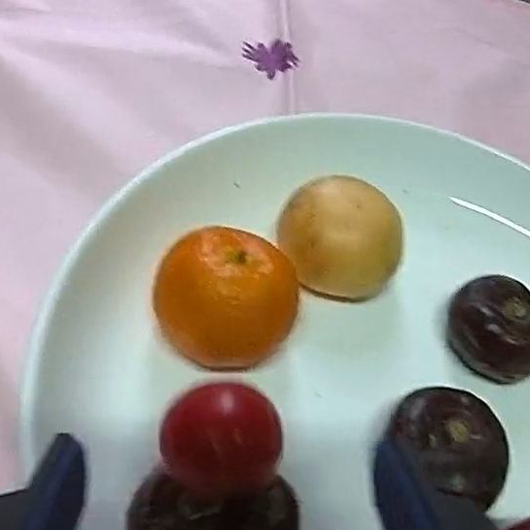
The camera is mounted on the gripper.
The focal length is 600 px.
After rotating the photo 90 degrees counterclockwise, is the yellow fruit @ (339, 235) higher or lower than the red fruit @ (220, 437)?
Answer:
higher
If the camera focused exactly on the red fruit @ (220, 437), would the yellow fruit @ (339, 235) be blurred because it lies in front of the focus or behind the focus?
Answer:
behind the focus
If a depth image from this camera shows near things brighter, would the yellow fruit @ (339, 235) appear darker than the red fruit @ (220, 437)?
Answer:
yes
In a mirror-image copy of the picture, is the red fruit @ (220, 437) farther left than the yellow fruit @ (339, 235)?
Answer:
no
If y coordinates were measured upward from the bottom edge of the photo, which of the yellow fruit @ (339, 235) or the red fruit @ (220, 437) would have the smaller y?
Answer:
the red fruit
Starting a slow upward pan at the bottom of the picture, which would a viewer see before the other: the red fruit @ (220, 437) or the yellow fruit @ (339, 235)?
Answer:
the red fruit
